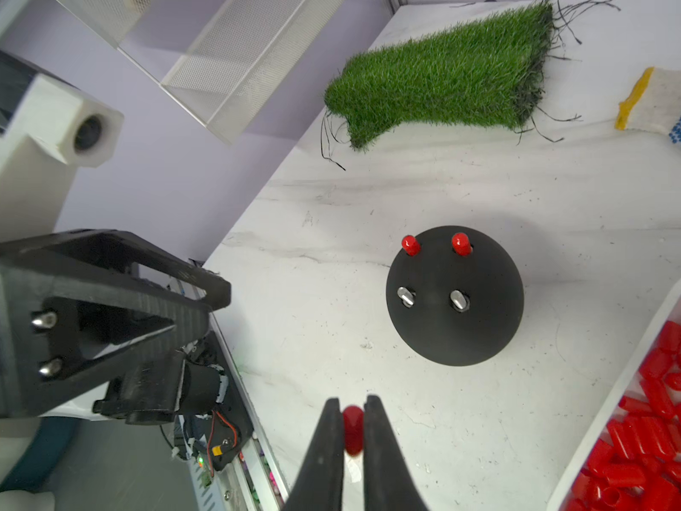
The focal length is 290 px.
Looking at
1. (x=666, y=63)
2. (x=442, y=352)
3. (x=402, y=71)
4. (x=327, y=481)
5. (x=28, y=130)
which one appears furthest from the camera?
(x=402, y=71)

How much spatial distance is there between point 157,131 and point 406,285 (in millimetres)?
524

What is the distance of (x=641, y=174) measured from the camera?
0.270 m

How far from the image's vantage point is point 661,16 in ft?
1.024

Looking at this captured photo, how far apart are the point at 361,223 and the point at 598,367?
0.304 metres

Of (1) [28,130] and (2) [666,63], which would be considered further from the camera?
(2) [666,63]

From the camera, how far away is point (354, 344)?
36.7 centimetres

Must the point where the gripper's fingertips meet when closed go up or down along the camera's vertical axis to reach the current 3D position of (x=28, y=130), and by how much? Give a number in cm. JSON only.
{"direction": "up", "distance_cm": 9.9}

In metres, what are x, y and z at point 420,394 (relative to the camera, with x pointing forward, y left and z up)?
(0.304, -0.086, -0.137)

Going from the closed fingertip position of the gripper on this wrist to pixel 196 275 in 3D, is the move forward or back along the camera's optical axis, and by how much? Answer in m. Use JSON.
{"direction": "forward", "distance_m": 0.086}

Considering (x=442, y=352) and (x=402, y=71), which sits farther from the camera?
(x=402, y=71)

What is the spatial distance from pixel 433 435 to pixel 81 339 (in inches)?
11.46

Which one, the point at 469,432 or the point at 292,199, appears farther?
the point at 292,199

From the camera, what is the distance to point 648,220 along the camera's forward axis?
255 millimetres

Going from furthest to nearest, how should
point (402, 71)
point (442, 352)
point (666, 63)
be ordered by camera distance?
point (402, 71), point (666, 63), point (442, 352)

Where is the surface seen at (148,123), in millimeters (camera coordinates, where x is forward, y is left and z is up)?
(504, 332, 214)

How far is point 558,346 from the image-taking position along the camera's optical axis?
0.257m

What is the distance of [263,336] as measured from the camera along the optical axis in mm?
455

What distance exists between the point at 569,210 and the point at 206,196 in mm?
620

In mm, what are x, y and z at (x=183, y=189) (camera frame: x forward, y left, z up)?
(585, 314, 124)

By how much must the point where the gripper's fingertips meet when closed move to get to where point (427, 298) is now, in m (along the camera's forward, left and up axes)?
(0.124, -0.064, 0.018)

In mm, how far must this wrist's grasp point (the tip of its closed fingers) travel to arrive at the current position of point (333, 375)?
286

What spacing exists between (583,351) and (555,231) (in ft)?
0.370

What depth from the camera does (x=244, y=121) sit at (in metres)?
0.459

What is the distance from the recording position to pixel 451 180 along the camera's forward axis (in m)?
0.381

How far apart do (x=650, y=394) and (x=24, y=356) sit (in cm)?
38.1

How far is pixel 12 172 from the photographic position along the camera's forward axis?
13.1 cm
